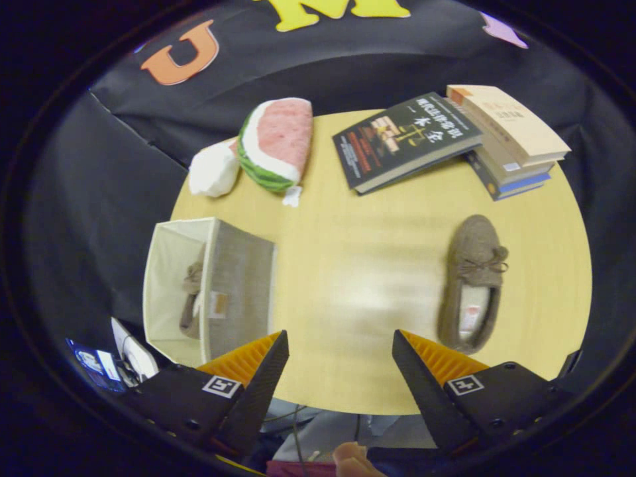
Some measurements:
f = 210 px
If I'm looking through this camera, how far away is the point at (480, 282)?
around 0.214 metres

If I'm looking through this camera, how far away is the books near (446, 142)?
around 0.270 metres

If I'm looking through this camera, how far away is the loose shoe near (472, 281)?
around 0.224 metres

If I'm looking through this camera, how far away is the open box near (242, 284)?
around 0.315 metres

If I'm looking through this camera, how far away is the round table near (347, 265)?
around 0.362 metres

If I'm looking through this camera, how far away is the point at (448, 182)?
around 0.347 metres

